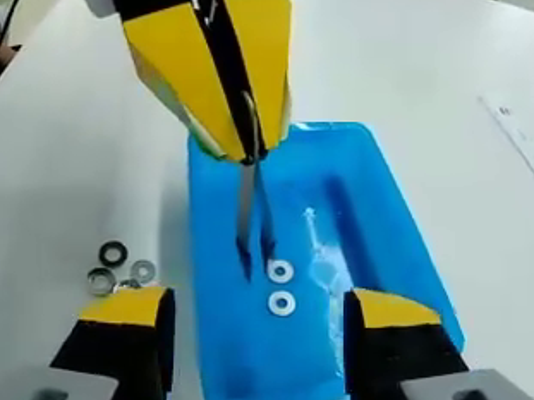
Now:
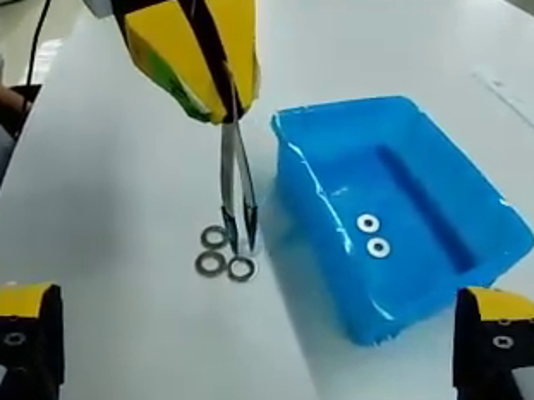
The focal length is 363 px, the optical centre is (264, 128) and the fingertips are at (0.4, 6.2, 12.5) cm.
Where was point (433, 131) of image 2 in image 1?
[386, 175]
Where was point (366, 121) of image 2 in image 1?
[322, 146]
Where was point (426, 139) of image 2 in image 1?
[377, 182]
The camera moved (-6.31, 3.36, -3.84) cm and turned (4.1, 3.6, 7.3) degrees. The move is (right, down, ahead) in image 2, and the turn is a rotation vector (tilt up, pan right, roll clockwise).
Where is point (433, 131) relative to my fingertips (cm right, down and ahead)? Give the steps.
Match in image 1: (386, 175)
Lens distortion: too large to triangulate
Depth ≈ 25.6 cm
Right of the camera ≈ 12.9 cm
Down from the camera ≈ 0.2 cm
Offset = (right, down, depth) − fingertips = (12.9, 0.2, 25.6) − (0.4, 6.2, 12.5) = (12.5, -6.0, 13.1) cm
Would closing now pinch that exact spot? no
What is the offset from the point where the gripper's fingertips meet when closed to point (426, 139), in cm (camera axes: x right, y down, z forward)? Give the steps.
Match in image 1: (377, 182)
Lens distortion: too large to triangulate
Depth ≈ 26.3 cm
Right of the camera ≈ 12.7 cm
Down from the camera ≈ 0.9 cm
Offset = (right, down, depth) − fingertips = (12.7, 0.9, 26.3) − (0.4, 6.2, 12.5) = (12.3, -5.3, 13.8) cm
Would closing now pinch that exact spot? no
